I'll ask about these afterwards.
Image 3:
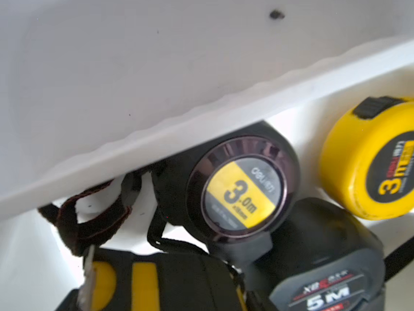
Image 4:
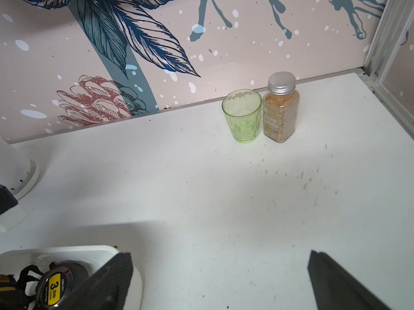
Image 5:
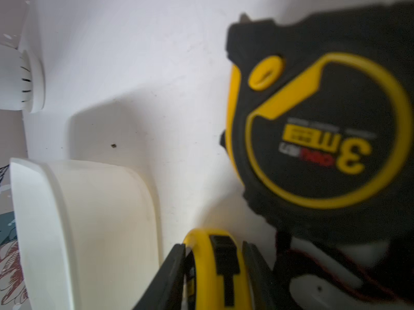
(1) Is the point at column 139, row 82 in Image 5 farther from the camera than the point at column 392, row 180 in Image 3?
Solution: yes
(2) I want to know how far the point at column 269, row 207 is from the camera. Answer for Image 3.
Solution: ~112 mm
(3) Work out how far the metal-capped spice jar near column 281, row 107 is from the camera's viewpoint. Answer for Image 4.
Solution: ~302 mm
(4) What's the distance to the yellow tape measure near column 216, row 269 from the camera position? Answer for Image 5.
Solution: ~81 mm
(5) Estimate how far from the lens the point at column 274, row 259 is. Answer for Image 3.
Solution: ~123 mm
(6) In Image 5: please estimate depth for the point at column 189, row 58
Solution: ~116 mm
